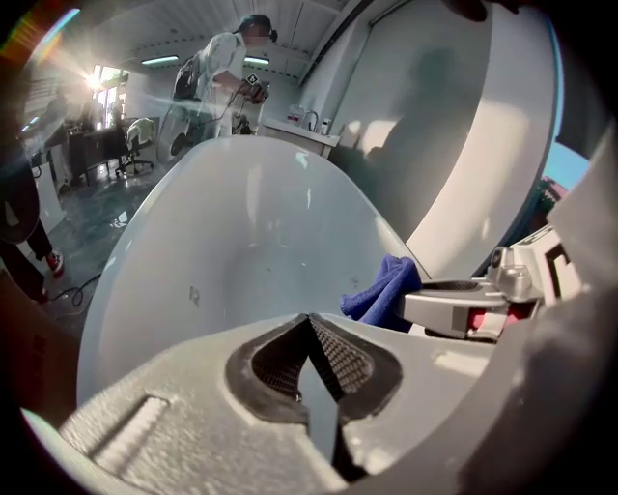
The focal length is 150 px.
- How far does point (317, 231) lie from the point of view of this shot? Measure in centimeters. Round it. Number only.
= 74
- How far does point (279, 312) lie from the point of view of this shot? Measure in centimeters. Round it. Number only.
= 56
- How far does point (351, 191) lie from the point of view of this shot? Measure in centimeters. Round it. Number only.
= 63
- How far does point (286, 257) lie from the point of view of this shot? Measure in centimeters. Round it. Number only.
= 80
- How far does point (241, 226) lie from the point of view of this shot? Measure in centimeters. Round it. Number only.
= 68
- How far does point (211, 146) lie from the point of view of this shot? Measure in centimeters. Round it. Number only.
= 46
